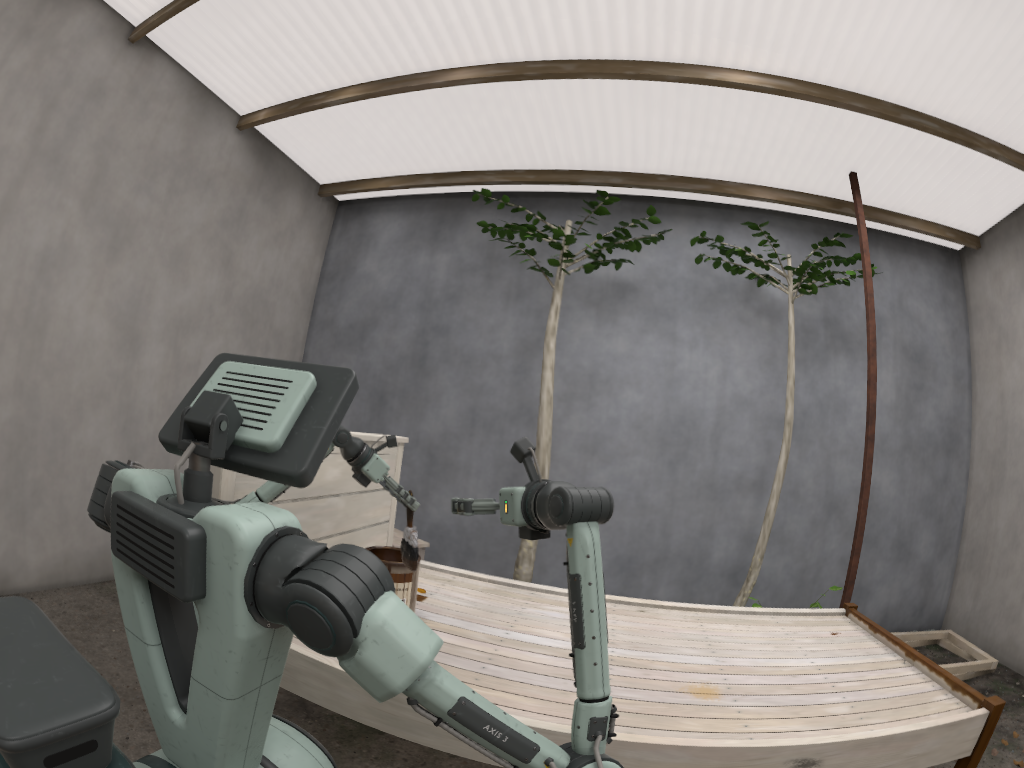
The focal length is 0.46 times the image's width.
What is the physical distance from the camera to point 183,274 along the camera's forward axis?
2042 mm

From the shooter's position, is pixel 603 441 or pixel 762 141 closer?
pixel 762 141

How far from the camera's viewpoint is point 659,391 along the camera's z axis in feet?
8.55

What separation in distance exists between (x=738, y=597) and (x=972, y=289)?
268.9cm

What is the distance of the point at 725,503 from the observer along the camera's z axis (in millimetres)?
2426

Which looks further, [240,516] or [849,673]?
[849,673]

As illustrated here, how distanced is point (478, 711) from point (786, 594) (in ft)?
8.75

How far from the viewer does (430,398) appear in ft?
9.55

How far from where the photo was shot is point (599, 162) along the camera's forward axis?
8.235 feet

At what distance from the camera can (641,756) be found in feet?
2.15

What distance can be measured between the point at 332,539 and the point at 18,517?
1.55 metres

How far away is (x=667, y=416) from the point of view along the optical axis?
8.447 feet

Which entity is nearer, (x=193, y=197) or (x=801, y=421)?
(x=193, y=197)

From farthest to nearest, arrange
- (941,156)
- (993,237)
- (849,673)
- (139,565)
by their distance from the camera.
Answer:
(993,237) → (941,156) → (849,673) → (139,565)

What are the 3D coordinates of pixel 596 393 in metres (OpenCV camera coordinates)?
(0.492, 0.055, 2.686)

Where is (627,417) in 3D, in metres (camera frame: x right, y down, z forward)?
(0.665, 0.193, 2.626)

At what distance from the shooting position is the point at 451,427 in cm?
285.4

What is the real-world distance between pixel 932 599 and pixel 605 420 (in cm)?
265.0

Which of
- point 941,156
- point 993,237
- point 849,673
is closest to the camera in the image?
point 849,673

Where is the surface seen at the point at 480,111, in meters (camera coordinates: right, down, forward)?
(-0.166, -1.438, 2.173)

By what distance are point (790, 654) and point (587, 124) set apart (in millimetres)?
2494

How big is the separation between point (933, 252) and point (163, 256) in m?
4.81

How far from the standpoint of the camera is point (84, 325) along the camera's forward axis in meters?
1.48
